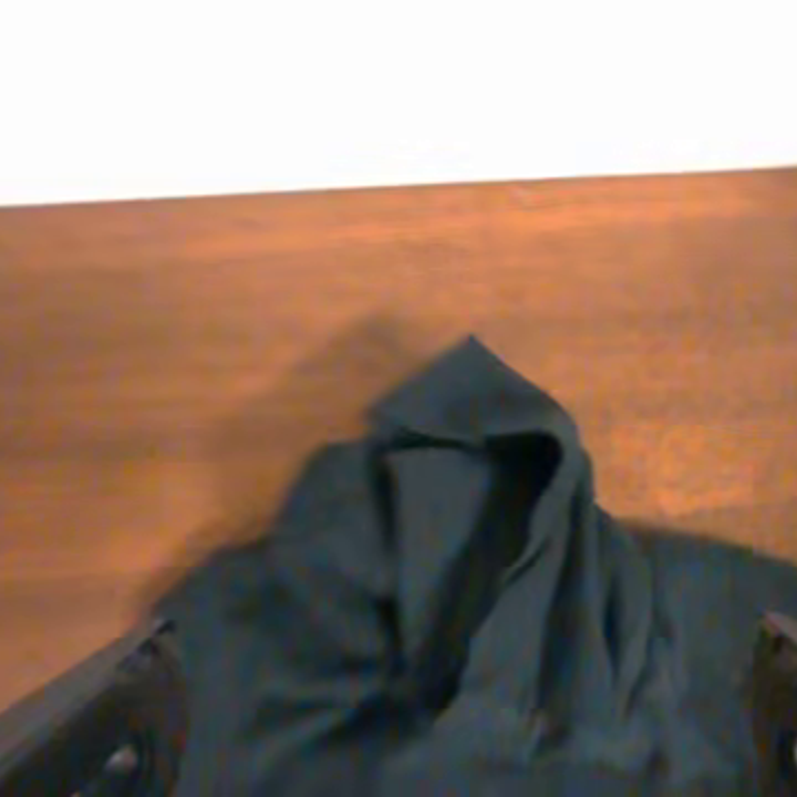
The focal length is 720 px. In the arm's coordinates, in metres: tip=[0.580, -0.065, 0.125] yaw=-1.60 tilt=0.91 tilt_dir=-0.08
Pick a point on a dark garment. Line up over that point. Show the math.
Dark garment: at (457, 643)
Going straight down, the gripper lands at: (440, 705)
Offset right in the image: about 0.005 m
Offset up in the image: about 0.016 m
Image right, in the arm's axes = (cos(yaw), sin(yaw)) = (cos(-1.60), sin(-1.60)) = (-0.029, -1.000)
Image up, in the arm's axes = (-sin(yaw), cos(yaw)) = (1.000, -0.029)
Move = offset right * image right + offset up * image up = 0.005 * (-0.029, -1.000) + 0.016 * (1.000, -0.029) = (0.016, -0.005) m
New position = tip + move = (0.580, -0.065) + (0.016, -0.005) = (0.596, -0.070) m
Distance to move = sqrt(0.016^2 + (-0.005)^2) = 0.017 m
Lined up before the move (within 0.02 m)? 0.017 < 0.02, so yes
